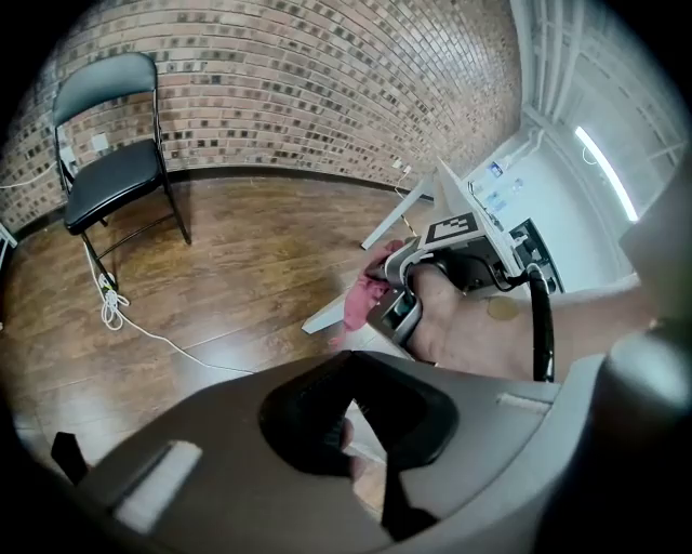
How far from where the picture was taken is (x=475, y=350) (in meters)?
0.09

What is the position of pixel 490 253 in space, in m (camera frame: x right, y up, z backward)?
(0.122, 0.016, -0.115)

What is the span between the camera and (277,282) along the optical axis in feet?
2.50

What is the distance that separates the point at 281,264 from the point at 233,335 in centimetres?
41.5

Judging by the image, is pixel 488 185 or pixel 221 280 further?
pixel 221 280

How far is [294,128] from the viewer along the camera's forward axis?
0.82 meters

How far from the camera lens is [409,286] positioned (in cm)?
15.7

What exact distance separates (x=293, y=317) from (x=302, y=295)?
121 mm

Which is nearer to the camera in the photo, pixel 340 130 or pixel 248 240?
pixel 248 240

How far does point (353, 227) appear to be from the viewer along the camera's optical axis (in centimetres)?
126.1

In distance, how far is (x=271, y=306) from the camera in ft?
2.28

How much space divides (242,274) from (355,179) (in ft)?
4.65

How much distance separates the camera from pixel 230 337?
1.809 ft

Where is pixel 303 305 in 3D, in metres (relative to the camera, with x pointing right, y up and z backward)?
(-0.223, -0.164, -0.777)

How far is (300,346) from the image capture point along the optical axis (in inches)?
26.66

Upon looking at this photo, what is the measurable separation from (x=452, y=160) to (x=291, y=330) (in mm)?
2954

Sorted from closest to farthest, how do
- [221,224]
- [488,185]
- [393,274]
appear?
[393,274] → [488,185] → [221,224]

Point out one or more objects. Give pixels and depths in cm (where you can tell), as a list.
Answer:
- leg (341, 310)
- cloth (366, 291): 26.2 cm
